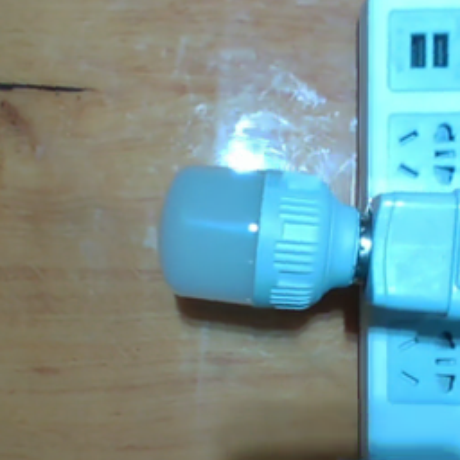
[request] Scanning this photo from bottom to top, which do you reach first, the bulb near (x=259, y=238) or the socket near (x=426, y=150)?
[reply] The bulb
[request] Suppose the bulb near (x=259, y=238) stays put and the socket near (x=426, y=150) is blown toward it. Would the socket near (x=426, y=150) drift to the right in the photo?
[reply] No
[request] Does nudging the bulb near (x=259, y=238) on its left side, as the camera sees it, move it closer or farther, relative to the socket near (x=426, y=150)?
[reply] Closer
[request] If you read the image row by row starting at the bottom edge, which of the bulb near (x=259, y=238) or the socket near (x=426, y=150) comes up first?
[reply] The bulb
